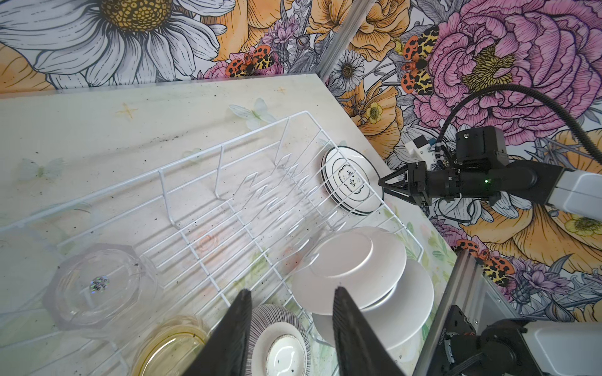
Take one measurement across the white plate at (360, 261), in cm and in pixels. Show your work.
True size ≈ 16.9 cm
Opposite edges: (291, 287), (406, 253)
Apparent size = √((406 - 291)² + (287 - 253)²) = 120 px
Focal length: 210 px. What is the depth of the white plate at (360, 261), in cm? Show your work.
Distance = focal length × true size / apparent size = 210 × 16.9 / 120 = 29.6 cm
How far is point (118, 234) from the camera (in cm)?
29.3
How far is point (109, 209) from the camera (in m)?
0.30
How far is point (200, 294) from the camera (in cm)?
30.2
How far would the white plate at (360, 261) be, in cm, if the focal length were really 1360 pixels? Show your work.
Distance = focal length × true size / apparent size = 1360 × 16.9 / 120 = 191.5 cm
